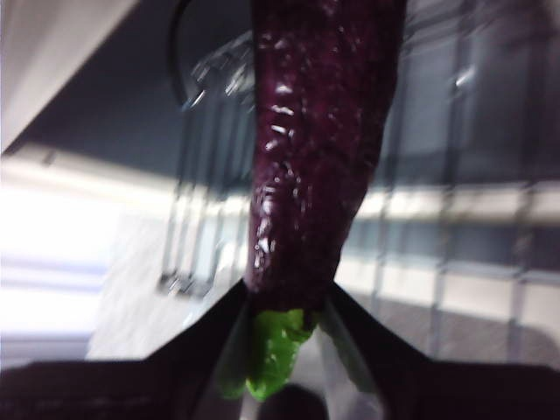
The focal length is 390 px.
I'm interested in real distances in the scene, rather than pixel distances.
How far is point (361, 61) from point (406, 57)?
0.148 m

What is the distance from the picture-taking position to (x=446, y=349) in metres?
0.197

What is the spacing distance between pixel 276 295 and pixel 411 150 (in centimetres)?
13.2

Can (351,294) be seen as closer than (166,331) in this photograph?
Yes

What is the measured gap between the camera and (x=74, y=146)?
0.248 metres

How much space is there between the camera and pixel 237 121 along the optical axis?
0.305 m

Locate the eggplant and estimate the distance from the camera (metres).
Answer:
[319,149], 0.089 metres

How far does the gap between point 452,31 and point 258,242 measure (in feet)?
0.533

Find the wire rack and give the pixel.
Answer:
(455, 227)

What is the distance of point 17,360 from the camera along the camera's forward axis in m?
1.110

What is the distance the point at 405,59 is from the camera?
21.5 cm

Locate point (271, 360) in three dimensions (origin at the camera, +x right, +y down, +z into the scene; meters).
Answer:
(-0.004, 0.042, 0.109)

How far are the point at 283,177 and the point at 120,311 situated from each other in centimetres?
51.9

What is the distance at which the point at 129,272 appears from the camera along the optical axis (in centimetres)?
53.8

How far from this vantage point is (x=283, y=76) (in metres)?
0.086

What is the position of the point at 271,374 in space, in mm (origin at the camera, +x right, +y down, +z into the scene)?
(-4, 46, 111)

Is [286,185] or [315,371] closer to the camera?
[286,185]

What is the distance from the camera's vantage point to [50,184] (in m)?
0.250

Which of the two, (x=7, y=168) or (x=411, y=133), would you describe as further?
(x=7, y=168)
